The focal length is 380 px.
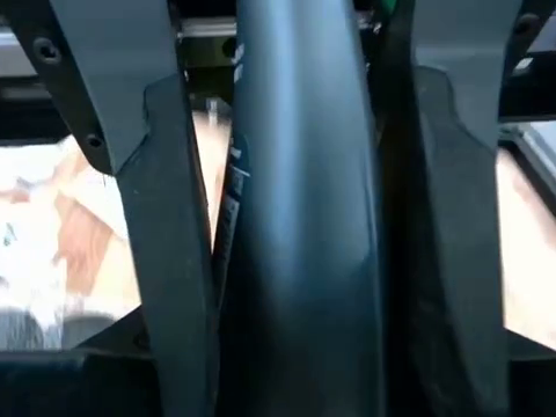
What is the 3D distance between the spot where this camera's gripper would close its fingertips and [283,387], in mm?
49

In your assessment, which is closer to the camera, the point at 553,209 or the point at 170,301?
the point at 170,301

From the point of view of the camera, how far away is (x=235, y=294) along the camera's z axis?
0.065m

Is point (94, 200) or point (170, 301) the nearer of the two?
point (170, 301)

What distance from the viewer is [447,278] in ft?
0.168

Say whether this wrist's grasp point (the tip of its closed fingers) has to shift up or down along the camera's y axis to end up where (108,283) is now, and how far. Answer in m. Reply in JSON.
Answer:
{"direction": "down", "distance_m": 0.044}

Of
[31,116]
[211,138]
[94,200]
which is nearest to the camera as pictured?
[31,116]

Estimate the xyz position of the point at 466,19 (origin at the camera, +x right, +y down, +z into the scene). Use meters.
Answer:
(0.031, -0.031, 0.064)

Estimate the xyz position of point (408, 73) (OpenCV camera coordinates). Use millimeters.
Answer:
(21, -22, 62)

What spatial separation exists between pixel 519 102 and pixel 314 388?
0.105 meters

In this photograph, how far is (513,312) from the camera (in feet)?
1.174

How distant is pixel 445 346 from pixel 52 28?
0.274 ft

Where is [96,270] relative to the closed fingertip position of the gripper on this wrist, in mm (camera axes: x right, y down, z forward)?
(-159, 34, 204)

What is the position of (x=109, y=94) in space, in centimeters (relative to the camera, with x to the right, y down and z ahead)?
(-2.7, -1.8, 5.8)

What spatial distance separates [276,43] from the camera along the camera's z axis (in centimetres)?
6.1

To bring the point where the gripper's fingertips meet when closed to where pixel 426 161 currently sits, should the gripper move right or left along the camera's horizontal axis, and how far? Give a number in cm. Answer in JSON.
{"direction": "right", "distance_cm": 1.8}

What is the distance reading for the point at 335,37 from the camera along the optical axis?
6.1cm

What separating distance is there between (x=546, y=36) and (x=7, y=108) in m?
0.147

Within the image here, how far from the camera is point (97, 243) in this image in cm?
33.2

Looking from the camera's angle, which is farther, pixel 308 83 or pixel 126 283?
pixel 126 283

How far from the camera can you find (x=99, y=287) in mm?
303

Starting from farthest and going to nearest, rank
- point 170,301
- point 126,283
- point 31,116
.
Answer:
point 126,283 → point 31,116 → point 170,301

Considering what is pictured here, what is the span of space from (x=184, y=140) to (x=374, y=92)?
3.8cm

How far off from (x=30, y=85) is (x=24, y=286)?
25.0 centimetres

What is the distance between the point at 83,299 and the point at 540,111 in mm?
310

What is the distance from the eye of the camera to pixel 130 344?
0.059m

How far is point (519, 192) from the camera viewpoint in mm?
488
